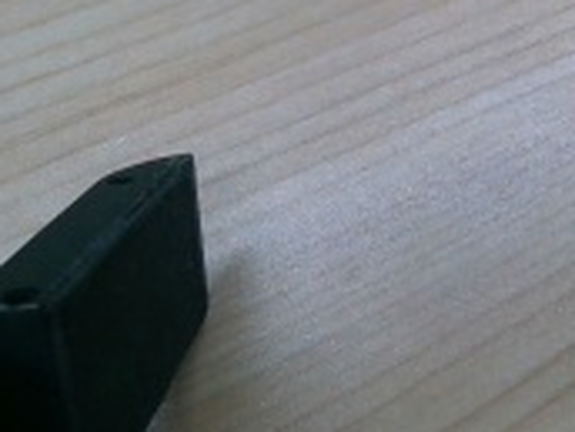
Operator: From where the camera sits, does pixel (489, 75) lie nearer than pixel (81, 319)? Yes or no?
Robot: no
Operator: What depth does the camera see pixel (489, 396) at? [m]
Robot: Pixel (489, 396) sits about 0.097 m away.
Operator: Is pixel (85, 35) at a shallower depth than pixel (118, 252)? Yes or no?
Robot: no
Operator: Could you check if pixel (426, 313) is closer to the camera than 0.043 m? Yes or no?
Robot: no
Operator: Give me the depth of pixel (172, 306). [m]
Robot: Depth: 0.087 m.
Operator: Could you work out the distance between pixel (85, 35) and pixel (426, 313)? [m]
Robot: About 0.076 m.
